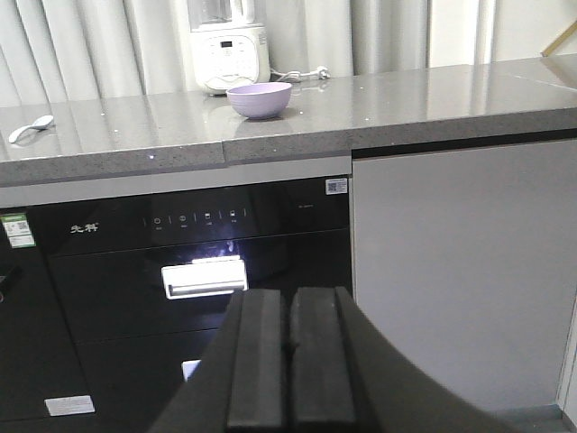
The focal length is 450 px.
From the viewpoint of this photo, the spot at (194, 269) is 0.893 m away.
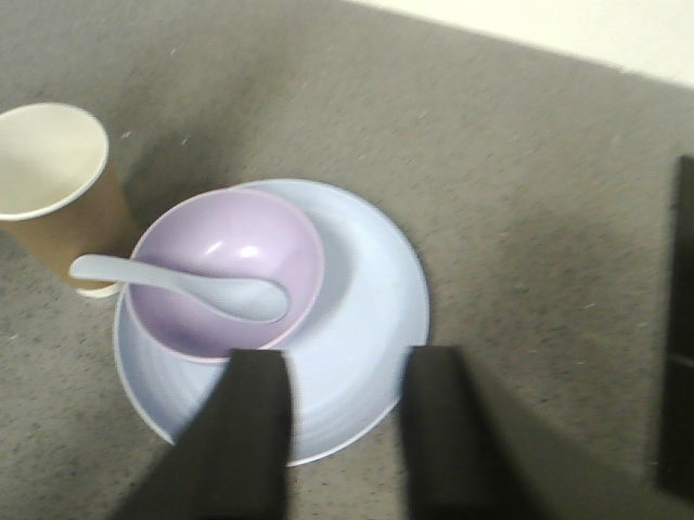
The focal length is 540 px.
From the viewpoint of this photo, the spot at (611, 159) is 0.521 m away.
